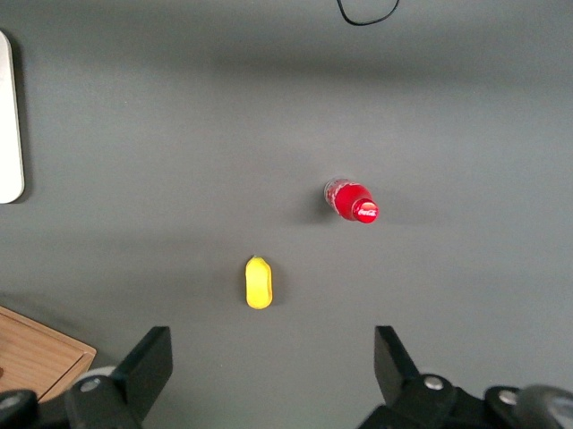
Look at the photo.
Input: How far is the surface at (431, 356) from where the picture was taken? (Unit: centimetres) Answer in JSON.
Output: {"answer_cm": 67.3}
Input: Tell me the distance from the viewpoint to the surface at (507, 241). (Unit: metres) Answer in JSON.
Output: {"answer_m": 0.632}
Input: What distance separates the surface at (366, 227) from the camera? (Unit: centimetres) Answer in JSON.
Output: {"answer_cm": 62.2}
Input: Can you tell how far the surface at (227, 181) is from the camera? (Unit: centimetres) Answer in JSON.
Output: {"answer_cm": 58.5}
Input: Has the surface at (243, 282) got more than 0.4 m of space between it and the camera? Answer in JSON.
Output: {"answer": true}
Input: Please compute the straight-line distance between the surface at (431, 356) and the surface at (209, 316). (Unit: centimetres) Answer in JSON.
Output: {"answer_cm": 42.0}
